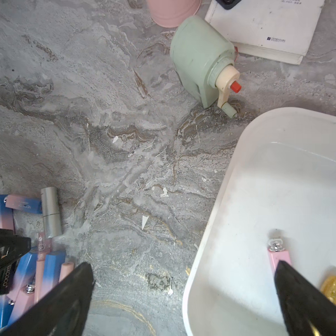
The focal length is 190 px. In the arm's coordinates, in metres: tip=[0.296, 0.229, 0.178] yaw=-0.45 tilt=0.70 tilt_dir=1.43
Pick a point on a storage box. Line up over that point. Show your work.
Storage box: at (305, 186)
Going straight down, the gripper lands at: (216, 232)
Gap right in the image ≈ 0.111 m
Gap up in the image ≈ 0.056 m
Image right, in the arm's axes = (cos(yaw), sin(yaw)) = (cos(-0.45), sin(-0.45)) = (0.900, -0.435)
Image up, in the arm's axes = (-sin(yaw), cos(yaw)) = (0.435, 0.900)
Move = gap right × image right + gap up × image up = 0.111 × (0.900, -0.435) + 0.056 × (0.435, 0.900) = (0.124, 0.002) m
New position = tip + move = (0.296, 0.229) + (0.124, 0.002) = (0.420, 0.231) m
Distance to move = √(0.124² + 0.002²) = 0.124 m
Lined up before the move (within 0.02 m)? 0.124 ≥ 0.02, so no
